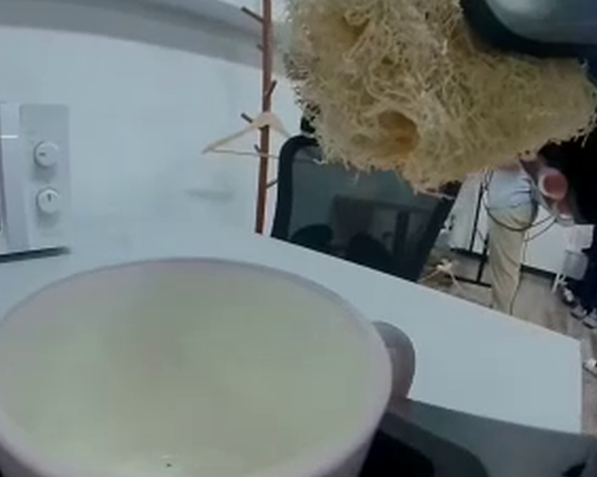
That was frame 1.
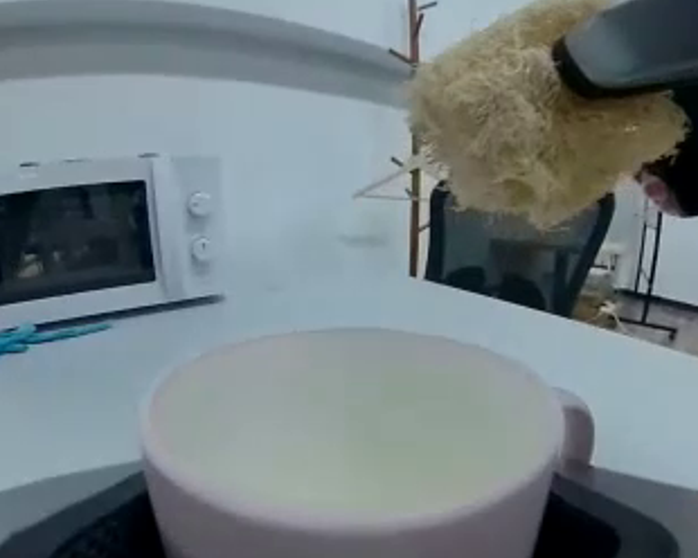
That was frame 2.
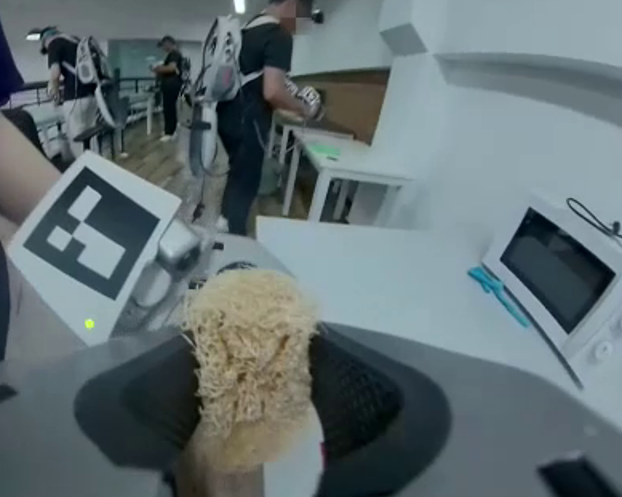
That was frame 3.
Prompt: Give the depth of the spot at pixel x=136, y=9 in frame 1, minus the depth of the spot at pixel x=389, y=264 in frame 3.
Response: 25.4 cm

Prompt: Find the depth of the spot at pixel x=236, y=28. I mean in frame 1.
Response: ~115.6 cm

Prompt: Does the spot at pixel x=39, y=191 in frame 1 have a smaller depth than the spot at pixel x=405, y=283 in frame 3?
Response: Yep

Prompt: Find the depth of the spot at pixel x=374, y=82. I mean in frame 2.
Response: ~122.4 cm

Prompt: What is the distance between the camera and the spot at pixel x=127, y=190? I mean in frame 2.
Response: ~45.2 cm

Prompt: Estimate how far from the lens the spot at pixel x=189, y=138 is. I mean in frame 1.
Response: ~109.5 cm

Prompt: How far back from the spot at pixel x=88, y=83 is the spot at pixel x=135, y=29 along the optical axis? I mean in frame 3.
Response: ~124.9 cm

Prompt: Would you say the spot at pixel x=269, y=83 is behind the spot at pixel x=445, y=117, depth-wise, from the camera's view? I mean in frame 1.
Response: Yep

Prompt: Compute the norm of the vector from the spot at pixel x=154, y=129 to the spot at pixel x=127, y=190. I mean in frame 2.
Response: ~53.5 cm

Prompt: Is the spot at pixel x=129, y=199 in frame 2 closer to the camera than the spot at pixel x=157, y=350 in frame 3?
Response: Nope

